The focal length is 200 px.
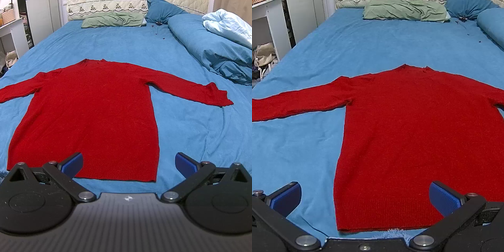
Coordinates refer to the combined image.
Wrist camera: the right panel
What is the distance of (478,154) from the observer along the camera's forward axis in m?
0.37

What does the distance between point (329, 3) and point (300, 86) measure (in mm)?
1562

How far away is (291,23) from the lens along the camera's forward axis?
1.19 metres

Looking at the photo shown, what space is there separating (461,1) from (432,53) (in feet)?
3.30

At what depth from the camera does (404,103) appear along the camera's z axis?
50.0 cm

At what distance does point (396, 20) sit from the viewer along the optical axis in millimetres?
1246

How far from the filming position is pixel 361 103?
0.50m

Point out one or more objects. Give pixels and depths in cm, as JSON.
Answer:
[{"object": "red long-sleeved sweater", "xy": [423, 134], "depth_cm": 40.9}, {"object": "blue bed sheet", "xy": [266, 145], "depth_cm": 37.4}]

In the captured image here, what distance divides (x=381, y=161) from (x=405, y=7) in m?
1.32

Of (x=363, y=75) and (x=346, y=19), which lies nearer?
(x=363, y=75)

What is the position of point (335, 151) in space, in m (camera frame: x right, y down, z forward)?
(-0.079, 0.048, 0.369)

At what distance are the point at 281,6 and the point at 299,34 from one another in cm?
36.7

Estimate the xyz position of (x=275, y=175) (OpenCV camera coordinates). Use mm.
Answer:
(-184, 86, 315)

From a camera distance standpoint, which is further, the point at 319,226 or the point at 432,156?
the point at 432,156

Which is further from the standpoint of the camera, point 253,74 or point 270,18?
point 253,74

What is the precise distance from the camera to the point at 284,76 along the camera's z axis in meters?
0.65

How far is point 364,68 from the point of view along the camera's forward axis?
0.70 m

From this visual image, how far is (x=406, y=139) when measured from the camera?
0.40m
